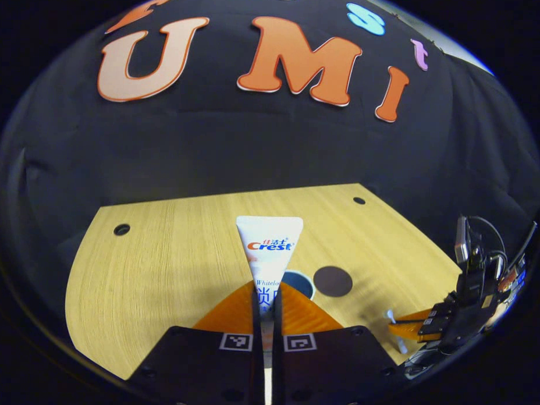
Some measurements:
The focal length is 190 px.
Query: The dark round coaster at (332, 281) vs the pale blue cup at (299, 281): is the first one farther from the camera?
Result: Yes.
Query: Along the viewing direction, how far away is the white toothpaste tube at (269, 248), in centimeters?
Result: 11.7 cm.
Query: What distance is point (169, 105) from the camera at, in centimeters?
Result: 37.4 cm.
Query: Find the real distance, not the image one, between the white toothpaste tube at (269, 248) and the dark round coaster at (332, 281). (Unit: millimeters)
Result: 323 mm.
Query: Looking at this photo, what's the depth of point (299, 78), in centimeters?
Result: 43.1 cm.
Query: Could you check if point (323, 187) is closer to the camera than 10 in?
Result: No.
